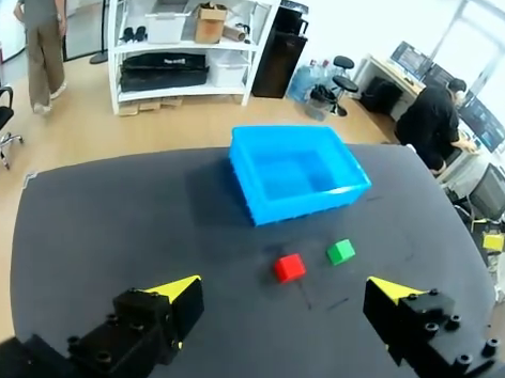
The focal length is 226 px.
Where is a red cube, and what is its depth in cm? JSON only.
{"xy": [289, 267], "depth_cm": 30.0}
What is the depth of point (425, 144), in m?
1.65
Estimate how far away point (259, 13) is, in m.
1.38
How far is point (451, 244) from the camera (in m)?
0.52
